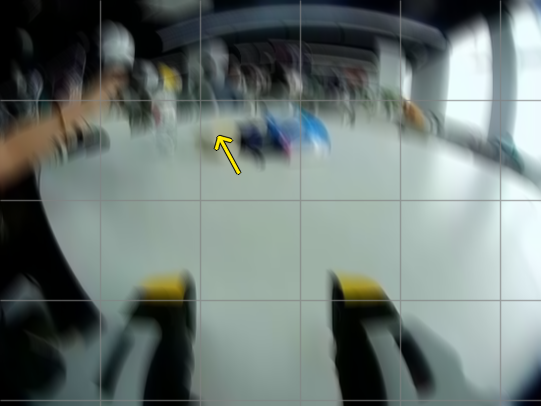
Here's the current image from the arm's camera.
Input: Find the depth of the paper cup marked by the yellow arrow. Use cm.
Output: 41.3cm
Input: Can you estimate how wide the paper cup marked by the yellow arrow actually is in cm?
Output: 8.5cm
